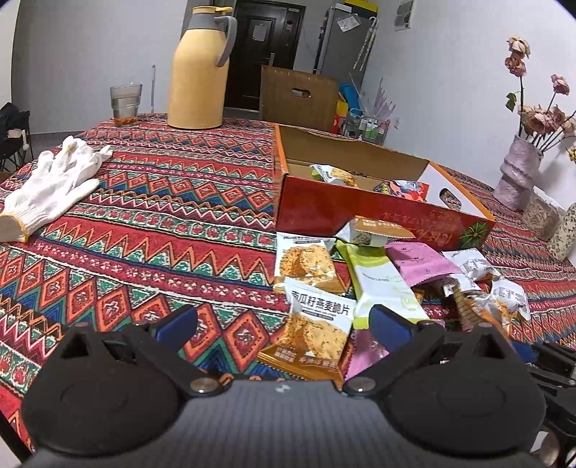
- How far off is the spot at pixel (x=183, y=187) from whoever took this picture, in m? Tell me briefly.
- Maybe 0.340 m.
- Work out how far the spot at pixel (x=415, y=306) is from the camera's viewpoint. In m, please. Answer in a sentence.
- Its depth is about 0.168 m.
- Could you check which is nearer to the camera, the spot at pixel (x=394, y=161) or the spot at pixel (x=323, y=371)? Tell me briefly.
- The spot at pixel (x=323, y=371), by the look of it.
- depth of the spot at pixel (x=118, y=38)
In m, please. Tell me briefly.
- Roughly 1.791 m.
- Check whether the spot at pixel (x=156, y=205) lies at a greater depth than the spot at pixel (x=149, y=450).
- yep
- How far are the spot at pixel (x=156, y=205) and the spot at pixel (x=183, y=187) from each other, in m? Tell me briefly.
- Roughly 0.057 m.
